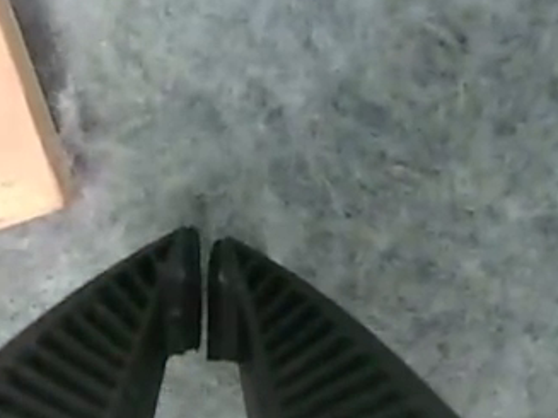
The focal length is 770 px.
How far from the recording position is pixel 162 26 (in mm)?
124

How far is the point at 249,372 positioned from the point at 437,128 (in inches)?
2.03

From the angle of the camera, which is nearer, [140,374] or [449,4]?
[140,374]

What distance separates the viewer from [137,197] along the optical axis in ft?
0.423

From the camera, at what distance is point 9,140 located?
0.384ft

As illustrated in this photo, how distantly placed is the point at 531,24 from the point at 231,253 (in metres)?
0.061

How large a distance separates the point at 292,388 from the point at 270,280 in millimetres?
22

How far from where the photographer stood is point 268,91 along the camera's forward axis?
0.126 metres

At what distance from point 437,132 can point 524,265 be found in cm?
2.7

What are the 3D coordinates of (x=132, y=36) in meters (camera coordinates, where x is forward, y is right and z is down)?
(0.124, -0.024, -0.028)

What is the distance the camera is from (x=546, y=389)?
0.139 meters

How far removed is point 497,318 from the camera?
5.33 inches

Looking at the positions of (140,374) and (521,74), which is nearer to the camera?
(140,374)

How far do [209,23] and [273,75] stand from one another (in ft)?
0.045

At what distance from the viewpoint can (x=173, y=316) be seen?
11.2 cm

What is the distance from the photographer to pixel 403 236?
0.431ft

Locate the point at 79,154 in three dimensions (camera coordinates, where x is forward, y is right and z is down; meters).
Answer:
(0.127, -0.033, -0.009)

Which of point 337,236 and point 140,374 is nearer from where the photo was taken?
point 140,374

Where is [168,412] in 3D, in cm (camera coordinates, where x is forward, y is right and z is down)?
(13.7, -1.9, 3.5)

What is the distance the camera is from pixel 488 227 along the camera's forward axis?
5.18 inches

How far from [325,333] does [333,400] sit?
13 millimetres
